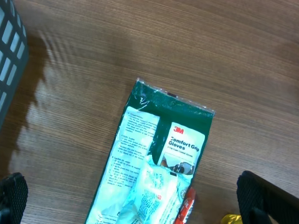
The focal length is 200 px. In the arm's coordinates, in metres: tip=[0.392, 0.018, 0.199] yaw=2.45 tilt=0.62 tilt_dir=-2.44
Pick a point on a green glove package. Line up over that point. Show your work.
Green glove package: at (163, 156)
Going straight down, the gripper lands at: (114, 156)
Offset right in the picture ≈ 0.072 m
Offset up in the picture ≈ 0.000 m
Picture right, in the arm's axes = (cos(yaw), sin(yaw)) = (cos(2.45), sin(2.45)) = (-0.770, 0.638)
Picture up, in the arm's axes = (-sin(yaw), cos(yaw)) = (-0.638, -0.770)
Move = offset right * picture right + offset up * picture up = 0.072 * (-0.770, 0.638) + 0.000 * (-0.638, -0.770) = (-0.055, 0.046) m
Goal = tip + move = (0.392, 0.018) + (-0.055, 0.046) = (0.337, 0.064) m
Length of the move = sqrt((-0.055)^2 + 0.046^2) = 0.072 m
Already lined up (within 0.02 m)? 0.072 >= 0.02, so no
